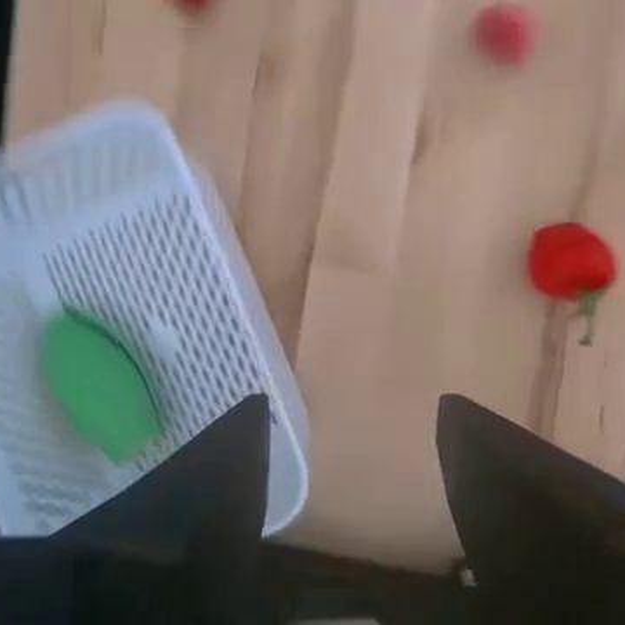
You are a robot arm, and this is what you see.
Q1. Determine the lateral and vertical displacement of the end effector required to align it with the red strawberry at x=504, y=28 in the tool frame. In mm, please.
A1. 87 millimetres to the right; 93 millimetres up.

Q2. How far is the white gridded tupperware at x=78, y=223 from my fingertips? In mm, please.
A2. Roughly 270 millimetres.

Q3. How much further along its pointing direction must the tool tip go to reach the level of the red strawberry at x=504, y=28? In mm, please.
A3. Roughly 215 millimetres.

